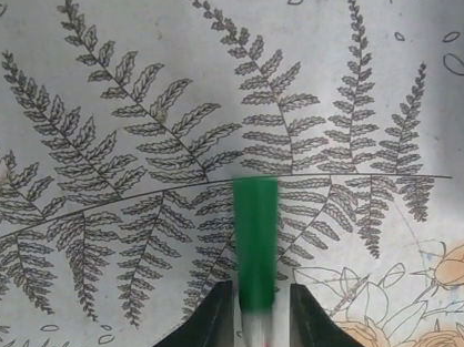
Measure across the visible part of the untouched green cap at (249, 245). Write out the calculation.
Real size ≈ 1.2 cm
Endpoints: (235, 245), (275, 245)
Size in pixels = 275 − 235 = 40 px
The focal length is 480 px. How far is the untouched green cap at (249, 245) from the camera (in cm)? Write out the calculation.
Depth = focal length × real size ÷ size in pixels = 480 × 1.2 ÷ 40 = 14.4 cm
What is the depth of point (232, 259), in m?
0.148
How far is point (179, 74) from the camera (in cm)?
12.3
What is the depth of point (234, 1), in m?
0.119
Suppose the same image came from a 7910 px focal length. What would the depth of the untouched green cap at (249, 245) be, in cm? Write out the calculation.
Depth = focal length × real size ÷ size in pixels = 7910 × 1.2 ÷ 40 = 237.3 cm
